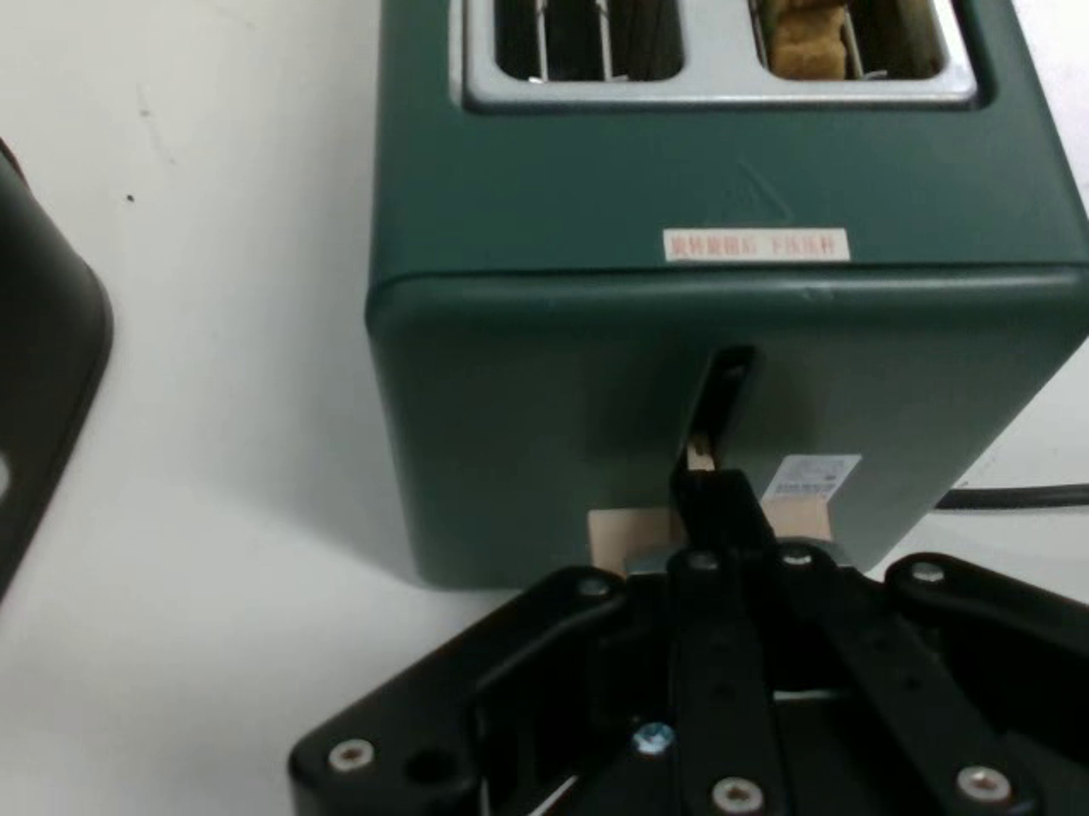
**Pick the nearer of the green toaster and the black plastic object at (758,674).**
The black plastic object is closer to the camera.

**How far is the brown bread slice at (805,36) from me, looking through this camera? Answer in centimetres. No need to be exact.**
It's roughly 20 centimetres from the lens.

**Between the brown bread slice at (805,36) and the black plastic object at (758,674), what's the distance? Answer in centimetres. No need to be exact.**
Approximately 14 centimetres.

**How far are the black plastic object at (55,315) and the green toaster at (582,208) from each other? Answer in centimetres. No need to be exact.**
They're about 19 centimetres apart.

